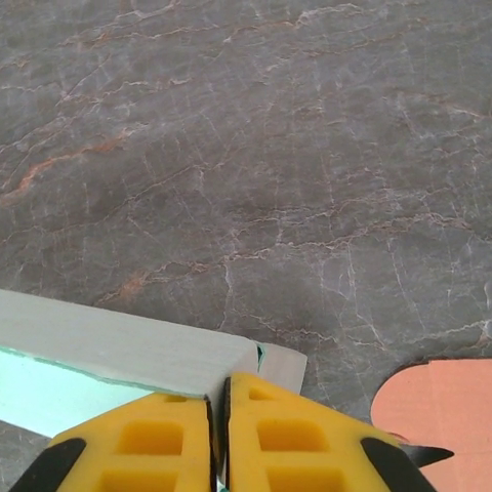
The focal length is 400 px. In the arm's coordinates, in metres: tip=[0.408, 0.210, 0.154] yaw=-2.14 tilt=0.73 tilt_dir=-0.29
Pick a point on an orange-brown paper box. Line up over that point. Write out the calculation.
Orange-brown paper box: pixel (478, 409)
Where the gripper would land: (278, 364)
Gap right in the picture ≈ 0.093 m
Gap up in the picture ≈ -0.020 m
Picture right, in the arm's axes = (cos(yaw), sin(yaw)) = (cos(-2.14), sin(-2.14)) = (-0.539, -0.842)
Picture up, in the arm's axes = (-sin(yaw), cos(yaw)) = (0.842, -0.539)
Move = gap right * picture right + gap up * picture up = 0.093 * (-0.539, -0.842) + (-0.020) * (0.842, -0.539) = (-0.067, -0.068) m
New position = tip + move = (0.408, 0.210) + (-0.067, -0.068) = (0.341, 0.142) m
Distance to move = sqrt((-0.067)^2 + (-0.068)^2) = 0.095 m
Lined up already (within 0.02 m)? 0.095 >= 0.02, so no
